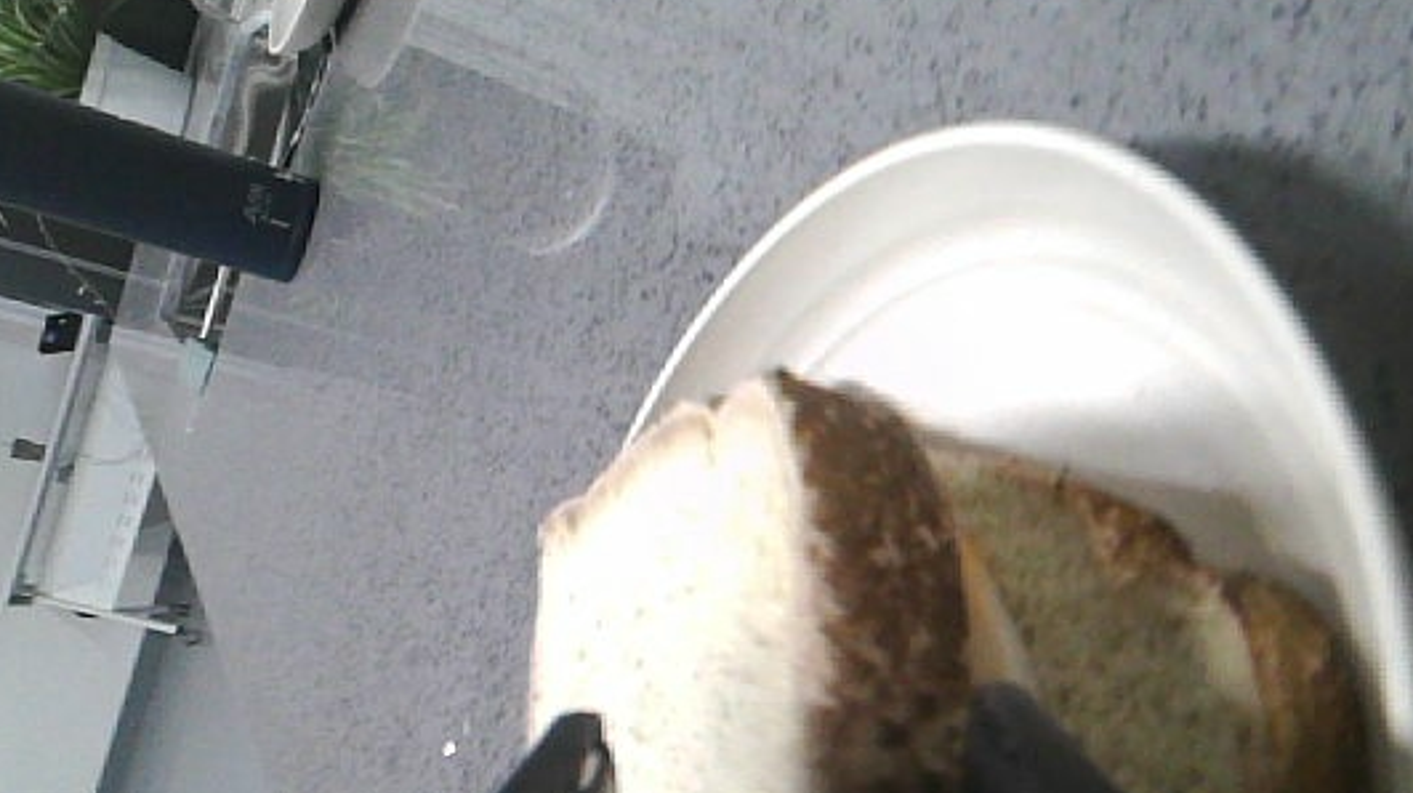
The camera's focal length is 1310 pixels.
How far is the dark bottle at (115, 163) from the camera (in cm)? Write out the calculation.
Real size ≈ 6.6 cm
Opposite edges: (95, 228), (129, 121)
Size in the image = √((129 − 95)² + (228 − 121)²) = 112 px
Depth = focal length × real size ÷ size in the image = 1310 × 6.6 ÷ 112 = 77.2 cm
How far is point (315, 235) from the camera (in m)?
0.820
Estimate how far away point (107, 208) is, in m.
0.783
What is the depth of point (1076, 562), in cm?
16.3
